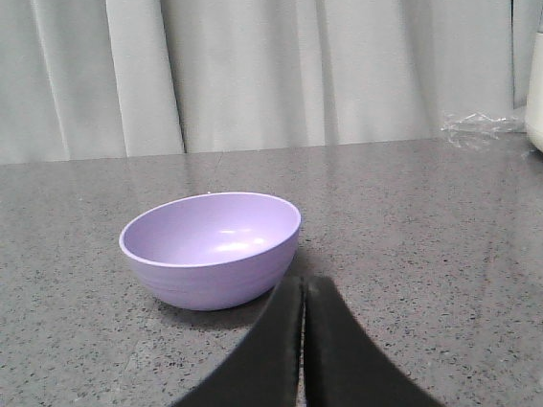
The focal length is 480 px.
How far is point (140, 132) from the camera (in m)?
0.78
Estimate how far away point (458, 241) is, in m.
0.44
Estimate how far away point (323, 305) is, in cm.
10.0
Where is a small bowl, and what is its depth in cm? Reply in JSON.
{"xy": [207, 252], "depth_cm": 40.3}
